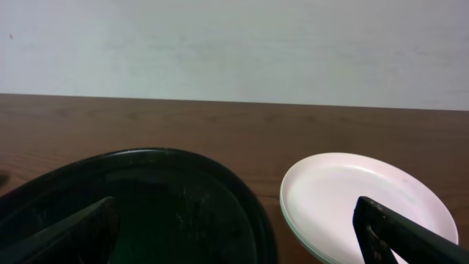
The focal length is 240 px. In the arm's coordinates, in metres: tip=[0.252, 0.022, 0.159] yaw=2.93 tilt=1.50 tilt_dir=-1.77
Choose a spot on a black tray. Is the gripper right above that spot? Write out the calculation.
Black tray: at (184, 155)
Going straight down, the gripper lands: below the image
Error right in the image ≈ -0.089 m
Error up in the image ≈ 0.255 m
Image right, in the arm's axes = (cos(yaw), sin(yaw)) = (cos(2.93), sin(2.93)) = (-0.978, 0.210)
Image up, in the arm's axes = (-sin(yaw), cos(yaw)) = (-0.210, -0.978)
Move = error right × image right + error up × image up = -0.089 × (-0.978, 0.210) + 0.255 × (-0.210, -0.978) = (0.033, -0.268) m
Target = tip + move = (0.252, 0.022) + (0.033, -0.268) = (0.285, -0.246) m
Distance to move = √(0.033² + (-0.268)²) = 0.270 m
Lined up (within 0.02 m)? 0.270 ≥ 0.02, so no
